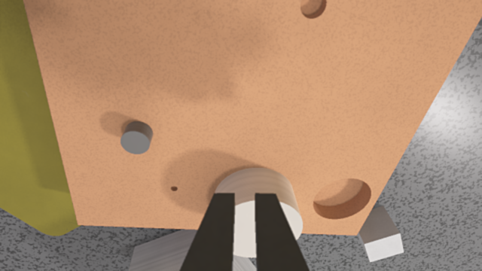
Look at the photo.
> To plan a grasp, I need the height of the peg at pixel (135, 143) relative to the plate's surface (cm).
1
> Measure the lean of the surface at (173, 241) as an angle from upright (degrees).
0
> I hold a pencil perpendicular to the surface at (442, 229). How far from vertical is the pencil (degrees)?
0
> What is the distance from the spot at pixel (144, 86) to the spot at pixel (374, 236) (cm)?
19
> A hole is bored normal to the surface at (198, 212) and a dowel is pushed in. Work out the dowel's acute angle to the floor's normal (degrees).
0
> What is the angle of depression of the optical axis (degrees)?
55
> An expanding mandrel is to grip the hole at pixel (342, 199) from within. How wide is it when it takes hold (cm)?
4
